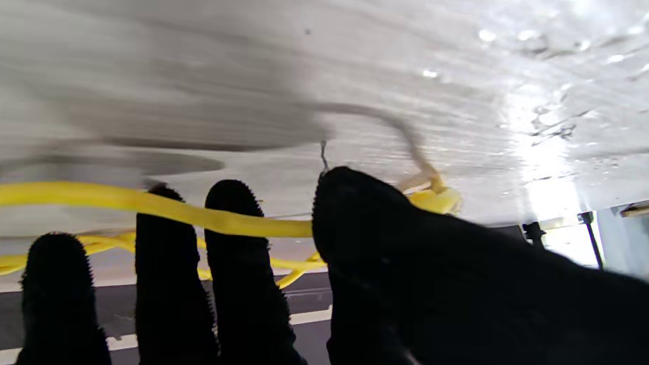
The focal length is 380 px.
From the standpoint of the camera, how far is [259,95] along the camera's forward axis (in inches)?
3.06

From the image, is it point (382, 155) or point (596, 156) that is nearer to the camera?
point (382, 155)

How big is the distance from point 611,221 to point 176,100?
5.842 ft

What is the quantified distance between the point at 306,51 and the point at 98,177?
7.5cm

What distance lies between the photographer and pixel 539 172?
22.4 centimetres

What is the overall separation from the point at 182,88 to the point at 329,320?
0.477 m

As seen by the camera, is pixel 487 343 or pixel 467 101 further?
pixel 467 101

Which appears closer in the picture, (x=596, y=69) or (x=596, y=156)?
(x=596, y=69)

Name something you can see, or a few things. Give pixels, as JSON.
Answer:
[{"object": "strand", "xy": [56, 195]}]

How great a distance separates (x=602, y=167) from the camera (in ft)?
0.805

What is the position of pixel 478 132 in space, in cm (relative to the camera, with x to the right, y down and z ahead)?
(4.9, -1.6, 13.0)

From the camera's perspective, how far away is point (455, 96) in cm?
9.8

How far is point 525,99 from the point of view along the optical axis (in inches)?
4.24

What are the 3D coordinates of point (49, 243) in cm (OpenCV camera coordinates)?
(-7.7, 1.7, 9.7)

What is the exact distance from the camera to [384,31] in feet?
0.214

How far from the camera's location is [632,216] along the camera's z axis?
1.576 m

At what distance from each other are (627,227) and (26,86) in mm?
1941

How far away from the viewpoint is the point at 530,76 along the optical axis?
0.094 m
